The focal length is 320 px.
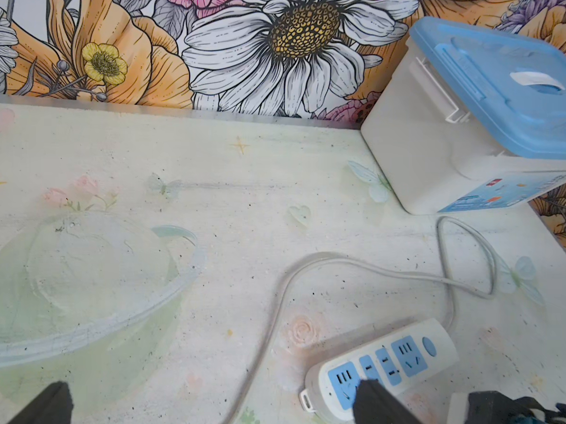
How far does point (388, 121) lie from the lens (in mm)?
575

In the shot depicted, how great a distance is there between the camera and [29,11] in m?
0.33

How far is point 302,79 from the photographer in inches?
21.87

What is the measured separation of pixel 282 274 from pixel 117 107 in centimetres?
33.4

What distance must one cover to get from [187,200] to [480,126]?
36.9 centimetres

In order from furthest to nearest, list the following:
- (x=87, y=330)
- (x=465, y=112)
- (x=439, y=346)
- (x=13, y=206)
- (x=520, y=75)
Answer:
(x=520, y=75) > (x=465, y=112) > (x=439, y=346) > (x=13, y=206) > (x=87, y=330)

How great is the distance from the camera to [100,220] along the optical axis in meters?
0.34

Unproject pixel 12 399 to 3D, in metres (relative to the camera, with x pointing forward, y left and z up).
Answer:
(0.227, 0.228, -0.150)

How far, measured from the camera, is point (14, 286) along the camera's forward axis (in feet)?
0.88

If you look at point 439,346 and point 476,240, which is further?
point 476,240

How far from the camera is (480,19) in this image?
0.58 m

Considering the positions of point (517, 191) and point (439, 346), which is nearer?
point (439, 346)

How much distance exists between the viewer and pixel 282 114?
602mm

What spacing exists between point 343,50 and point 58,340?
536 millimetres

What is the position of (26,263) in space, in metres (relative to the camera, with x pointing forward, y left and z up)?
(0.285, 0.265, -0.050)

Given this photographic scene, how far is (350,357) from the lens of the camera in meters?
0.36

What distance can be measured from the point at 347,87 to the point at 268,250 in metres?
0.33

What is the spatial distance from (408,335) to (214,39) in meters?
0.44

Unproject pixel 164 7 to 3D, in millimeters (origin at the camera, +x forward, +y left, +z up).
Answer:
(390, 152, 243)

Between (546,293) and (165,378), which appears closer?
(165,378)

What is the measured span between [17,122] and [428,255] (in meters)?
0.61

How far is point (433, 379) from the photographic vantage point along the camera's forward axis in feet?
1.40

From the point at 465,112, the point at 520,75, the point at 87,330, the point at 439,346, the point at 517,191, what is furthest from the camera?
the point at 517,191
